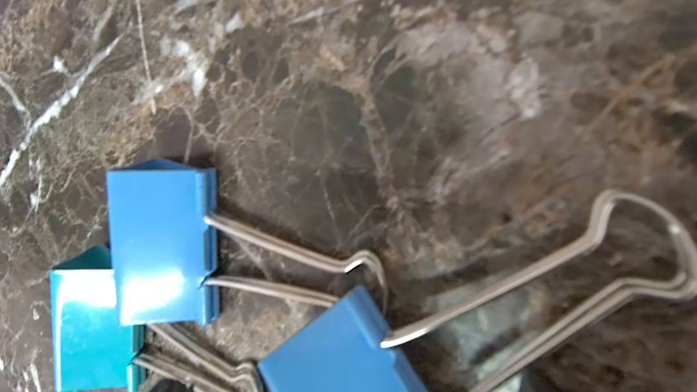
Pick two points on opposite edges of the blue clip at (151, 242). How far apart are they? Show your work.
Real size ≈ 3.4 cm
Edges: (111, 244), (216, 241)
Size in pixels = √((216 − 111)² + (244 − 241)²) = 105 px
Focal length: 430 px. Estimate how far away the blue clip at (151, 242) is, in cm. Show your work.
Depth = focal length × real size ÷ size in pixels = 430 × 3.4 ÷ 105 = 13.9 cm
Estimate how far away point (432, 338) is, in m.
0.114
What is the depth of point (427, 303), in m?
0.113
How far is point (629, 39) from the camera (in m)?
0.084
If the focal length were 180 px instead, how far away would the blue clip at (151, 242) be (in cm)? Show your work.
Depth = focal length × real size ÷ size in pixels = 180 × 3.4 ÷ 105 = 5.8 cm
